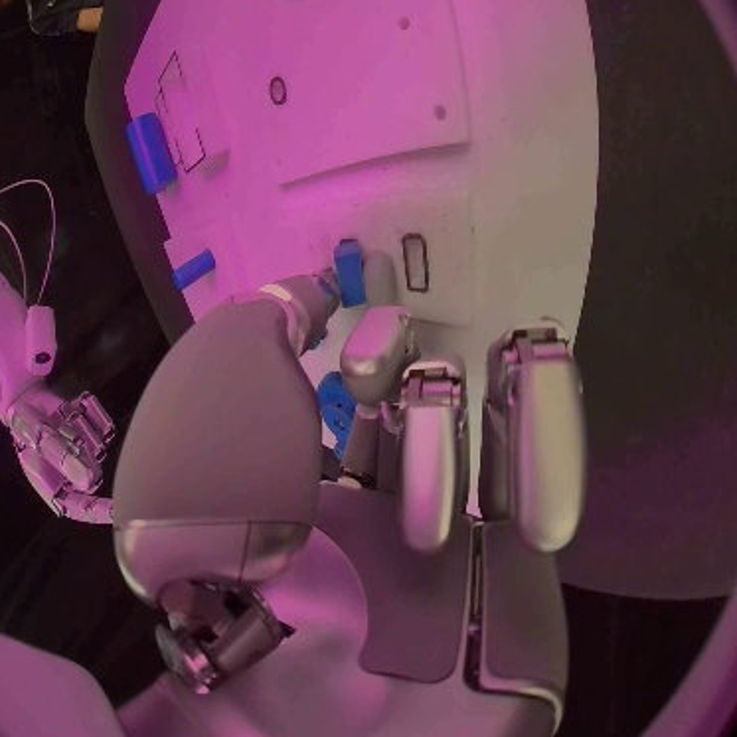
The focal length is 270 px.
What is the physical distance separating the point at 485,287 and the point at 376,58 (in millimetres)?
97

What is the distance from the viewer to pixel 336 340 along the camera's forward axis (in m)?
0.196

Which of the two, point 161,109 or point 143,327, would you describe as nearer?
point 161,109

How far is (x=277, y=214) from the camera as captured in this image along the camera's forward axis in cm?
15.7

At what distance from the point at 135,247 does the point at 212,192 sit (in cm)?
32.2

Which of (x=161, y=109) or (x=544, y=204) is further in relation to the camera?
(x=161, y=109)

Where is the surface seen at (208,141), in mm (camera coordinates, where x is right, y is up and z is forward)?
(-104, 121, 132)

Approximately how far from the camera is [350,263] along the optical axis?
0.433ft

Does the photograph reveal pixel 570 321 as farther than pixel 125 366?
No

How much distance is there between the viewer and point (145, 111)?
0.154 meters

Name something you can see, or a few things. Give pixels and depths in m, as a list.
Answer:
- board [445,76]: 0.076 m

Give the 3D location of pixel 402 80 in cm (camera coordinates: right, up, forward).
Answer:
(1.7, 9.1, 8.2)

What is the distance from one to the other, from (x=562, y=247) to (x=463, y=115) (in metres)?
0.061

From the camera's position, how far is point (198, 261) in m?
0.195

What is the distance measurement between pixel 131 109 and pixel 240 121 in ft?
0.684

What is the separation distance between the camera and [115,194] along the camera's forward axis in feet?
0.925

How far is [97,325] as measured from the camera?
0.611 metres

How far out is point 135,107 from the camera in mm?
158
